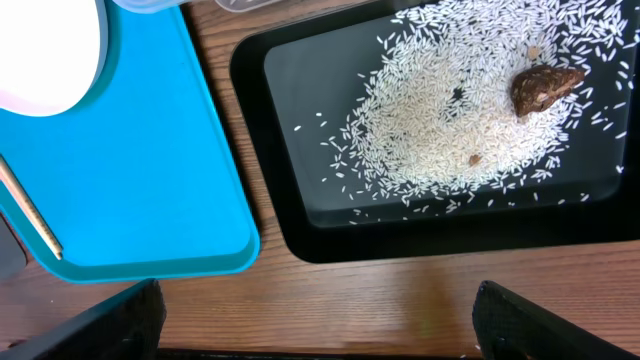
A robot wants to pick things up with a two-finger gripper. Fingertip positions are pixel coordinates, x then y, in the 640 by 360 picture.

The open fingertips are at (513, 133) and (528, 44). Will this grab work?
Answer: Yes

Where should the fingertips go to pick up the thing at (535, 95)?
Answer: [[537, 125], [544, 49]]

